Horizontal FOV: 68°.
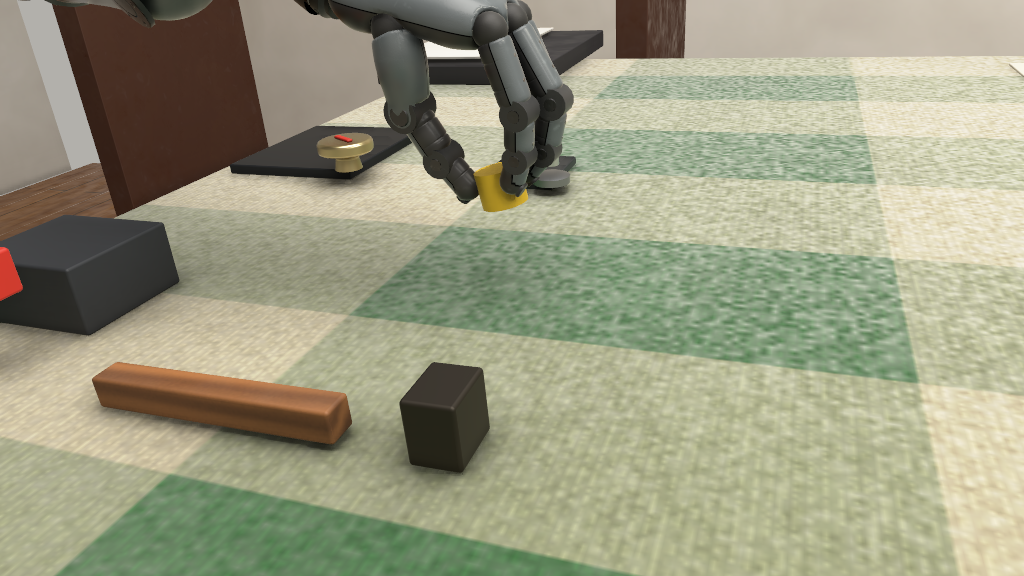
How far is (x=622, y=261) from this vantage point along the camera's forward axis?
0.514m

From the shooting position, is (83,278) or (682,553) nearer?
(682,553)

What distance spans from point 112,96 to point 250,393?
152.9cm

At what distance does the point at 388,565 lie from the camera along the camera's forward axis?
281mm

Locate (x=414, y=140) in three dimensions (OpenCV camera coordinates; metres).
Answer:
(-0.057, -0.086, 0.442)

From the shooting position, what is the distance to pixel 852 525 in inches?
11.19

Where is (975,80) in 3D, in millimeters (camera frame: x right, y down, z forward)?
(571, -255, 936)

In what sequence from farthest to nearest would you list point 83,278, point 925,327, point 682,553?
point 83,278
point 925,327
point 682,553

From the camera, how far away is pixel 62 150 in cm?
373.8

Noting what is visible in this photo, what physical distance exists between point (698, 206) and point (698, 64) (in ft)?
2.064

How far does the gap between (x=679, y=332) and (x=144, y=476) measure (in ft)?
0.907

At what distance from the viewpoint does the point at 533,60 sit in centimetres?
41.1

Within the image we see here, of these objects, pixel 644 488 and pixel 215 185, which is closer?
pixel 644 488

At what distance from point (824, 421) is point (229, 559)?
257 mm

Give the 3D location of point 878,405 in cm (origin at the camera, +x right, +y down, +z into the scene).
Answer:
(16.9, 5.4, 35.0)

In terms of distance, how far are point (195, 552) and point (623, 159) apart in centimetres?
54.1

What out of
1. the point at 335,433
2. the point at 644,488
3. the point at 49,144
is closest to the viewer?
the point at 644,488

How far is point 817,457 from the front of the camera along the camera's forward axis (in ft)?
1.051

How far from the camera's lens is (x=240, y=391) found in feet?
1.177

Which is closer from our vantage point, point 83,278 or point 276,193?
point 83,278

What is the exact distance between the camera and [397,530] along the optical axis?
0.297 metres

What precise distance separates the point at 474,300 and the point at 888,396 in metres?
0.237

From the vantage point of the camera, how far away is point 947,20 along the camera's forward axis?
2249mm
